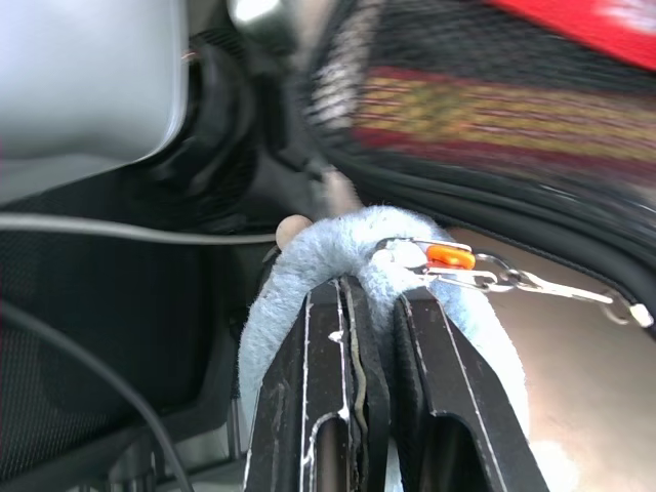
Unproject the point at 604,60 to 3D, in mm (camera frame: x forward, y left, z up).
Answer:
(109, -77, 51)

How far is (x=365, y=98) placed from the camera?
131mm

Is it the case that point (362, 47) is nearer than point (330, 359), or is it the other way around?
point (330, 359)

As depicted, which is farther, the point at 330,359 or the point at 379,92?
the point at 379,92

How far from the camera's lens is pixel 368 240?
96mm

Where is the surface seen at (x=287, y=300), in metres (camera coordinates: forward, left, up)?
(0.102, 0.009, -0.014)

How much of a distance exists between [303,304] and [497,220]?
56mm

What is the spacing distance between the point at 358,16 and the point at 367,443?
133 millimetres

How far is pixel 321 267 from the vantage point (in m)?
0.101

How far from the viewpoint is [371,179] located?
0.121 m

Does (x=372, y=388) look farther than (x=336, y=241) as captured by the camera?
No

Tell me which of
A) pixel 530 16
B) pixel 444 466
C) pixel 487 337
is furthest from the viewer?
pixel 530 16

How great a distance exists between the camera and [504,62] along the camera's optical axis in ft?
0.381

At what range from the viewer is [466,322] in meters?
0.089

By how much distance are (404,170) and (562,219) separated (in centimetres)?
4.2

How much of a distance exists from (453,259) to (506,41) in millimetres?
71

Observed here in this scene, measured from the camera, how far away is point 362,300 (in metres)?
0.081

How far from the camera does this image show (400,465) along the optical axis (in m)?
0.073

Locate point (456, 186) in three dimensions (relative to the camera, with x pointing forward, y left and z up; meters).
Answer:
(0.107, -0.035, 0.016)

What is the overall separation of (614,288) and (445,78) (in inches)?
2.90

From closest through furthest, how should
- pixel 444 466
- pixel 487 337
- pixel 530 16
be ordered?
1. pixel 444 466
2. pixel 487 337
3. pixel 530 16

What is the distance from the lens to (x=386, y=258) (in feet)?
0.298
